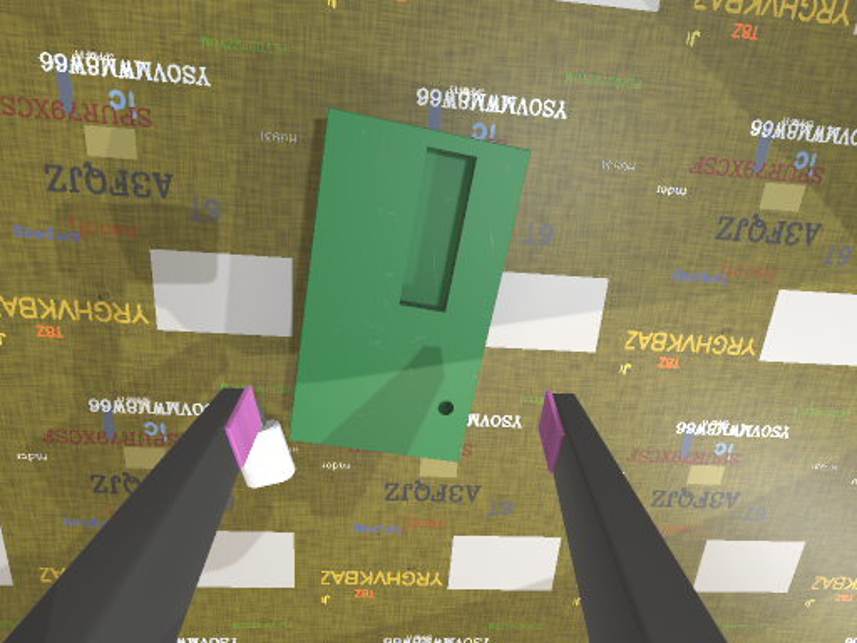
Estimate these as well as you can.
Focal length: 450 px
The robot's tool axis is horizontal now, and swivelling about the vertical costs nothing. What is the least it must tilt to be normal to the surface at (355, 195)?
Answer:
~90°.
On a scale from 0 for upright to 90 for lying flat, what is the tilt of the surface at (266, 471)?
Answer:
~89°.
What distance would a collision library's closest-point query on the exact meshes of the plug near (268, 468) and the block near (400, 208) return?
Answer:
~1.0cm.
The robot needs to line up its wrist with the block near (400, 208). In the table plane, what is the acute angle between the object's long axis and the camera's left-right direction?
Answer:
~79°.
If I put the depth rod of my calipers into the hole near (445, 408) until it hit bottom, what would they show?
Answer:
~1.3cm.
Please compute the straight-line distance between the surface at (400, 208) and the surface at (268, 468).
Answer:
~16.5cm.
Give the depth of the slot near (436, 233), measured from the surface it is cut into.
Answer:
~1.1cm.
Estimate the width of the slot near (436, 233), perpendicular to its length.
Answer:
~2.4cm.
